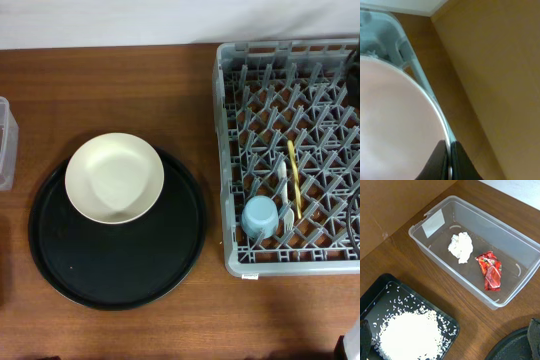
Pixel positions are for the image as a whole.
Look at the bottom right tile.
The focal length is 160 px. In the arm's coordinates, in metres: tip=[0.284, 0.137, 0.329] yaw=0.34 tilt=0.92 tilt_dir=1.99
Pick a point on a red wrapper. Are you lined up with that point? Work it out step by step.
Red wrapper: pixel (490, 270)
Where the gripper would land if lowered straight down: (465, 345)
Offset right in the image ≈ 0.074 m
Offset up in the image ≈ 0.183 m
Image right, in the arm's axes = (cos(yaw), sin(yaw)) = (cos(0.34), sin(0.34)) = (0.943, 0.333)
Image up, in the arm's axes = (-sin(yaw), cos(yaw)) = (-0.333, 0.943)
Move = offset right * image right + offset up * image up = 0.074 * (0.943, 0.333) + 0.183 * (-0.333, 0.943) = (0.009, 0.197) m
New position = tip + move = (0.284, 0.137) + (0.009, 0.197) = (0.293, 0.334) m
Distance to move = sqrt(0.009^2 + 0.197^2) = 0.197 m
Lined up (within 0.02 m)? 0.197 >= 0.02, so no
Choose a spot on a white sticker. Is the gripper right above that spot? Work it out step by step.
White sticker: pixel (433, 222)
Where the gripper would land if lowered straight down: (465, 345)
Offset right in the image ≈ -0.085 m
Offset up in the image ≈ 0.343 m
Image right, in the arm's axes = (cos(yaw), sin(yaw)) = (cos(0.34), sin(0.34)) = (0.943, 0.333)
Image up, in the arm's axes = (-sin(yaw), cos(yaw)) = (-0.333, 0.943)
Move = offset right * image right + offset up * image up = -0.085 * (0.943, 0.333) + 0.343 * (-0.333, 0.943) = (-0.194, 0.295) m
New position = tip + move = (0.284, 0.137) + (-0.194, 0.295) = (0.090, 0.432) m
Distance to move = sqrt((-0.194)^2 + 0.295^2) = 0.353 m
Lined up (within 0.02 m)? 0.353 >= 0.02, so no
